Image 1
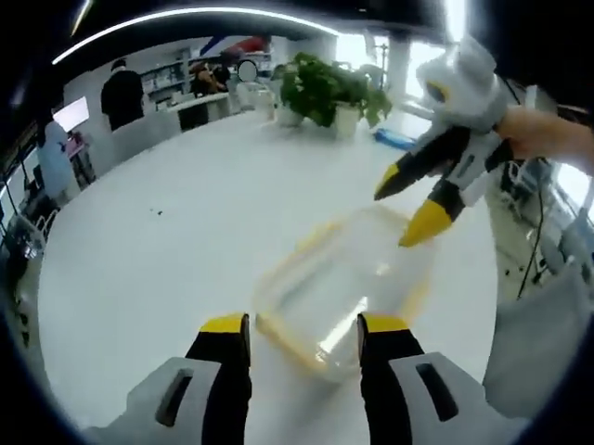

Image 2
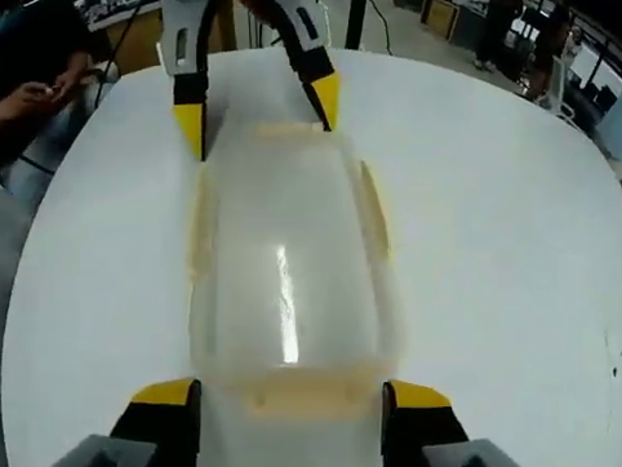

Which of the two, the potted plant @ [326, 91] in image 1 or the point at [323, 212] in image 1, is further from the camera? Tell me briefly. I'd go with the potted plant @ [326, 91] in image 1.
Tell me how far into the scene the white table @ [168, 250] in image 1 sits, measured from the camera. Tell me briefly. 24.9 centimetres, roughly.
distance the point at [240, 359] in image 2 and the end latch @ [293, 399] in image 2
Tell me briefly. It's about 3.3 centimetres.
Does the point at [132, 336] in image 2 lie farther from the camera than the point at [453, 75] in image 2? No
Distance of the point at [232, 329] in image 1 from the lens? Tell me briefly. It's 8.4 centimetres away.
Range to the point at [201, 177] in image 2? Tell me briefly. It's about 18.4 centimetres away.
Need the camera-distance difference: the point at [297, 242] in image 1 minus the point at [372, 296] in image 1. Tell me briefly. The point at [297, 242] in image 1 sits 6.0 centimetres further back.
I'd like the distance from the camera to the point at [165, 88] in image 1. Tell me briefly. 254.7 centimetres or so.
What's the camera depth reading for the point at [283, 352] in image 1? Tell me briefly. About 16.4 centimetres from the camera.
